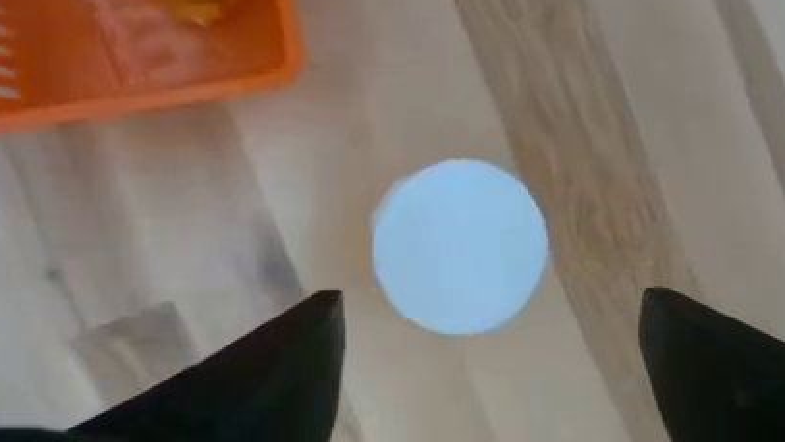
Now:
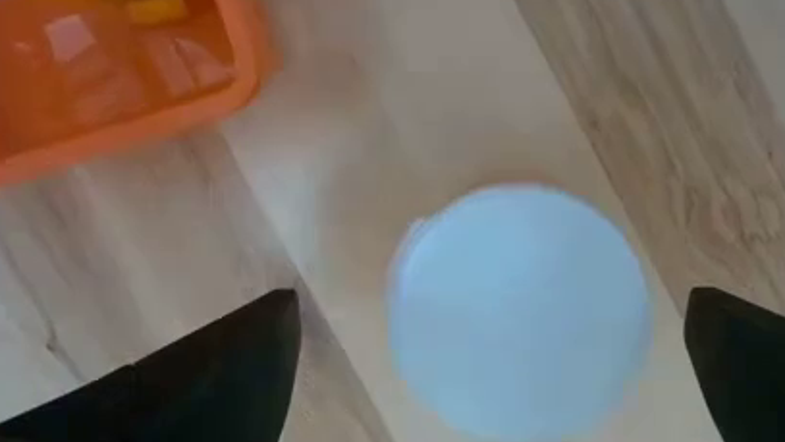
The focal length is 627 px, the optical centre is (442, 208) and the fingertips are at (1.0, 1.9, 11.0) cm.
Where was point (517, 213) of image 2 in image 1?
[469, 184]
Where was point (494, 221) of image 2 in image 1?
[452, 189]
